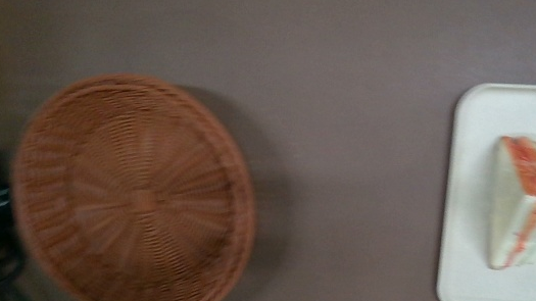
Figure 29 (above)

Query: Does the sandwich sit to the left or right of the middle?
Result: Right
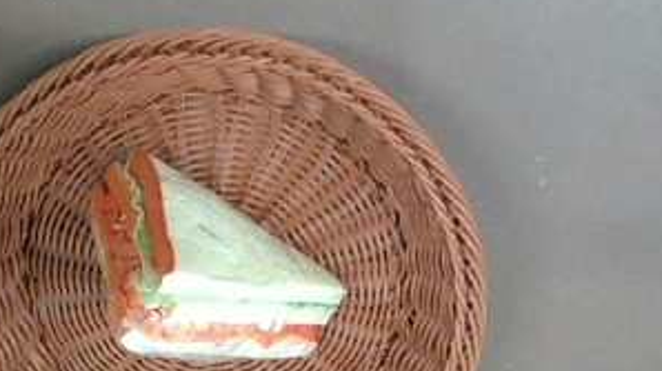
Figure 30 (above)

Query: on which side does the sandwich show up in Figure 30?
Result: Left
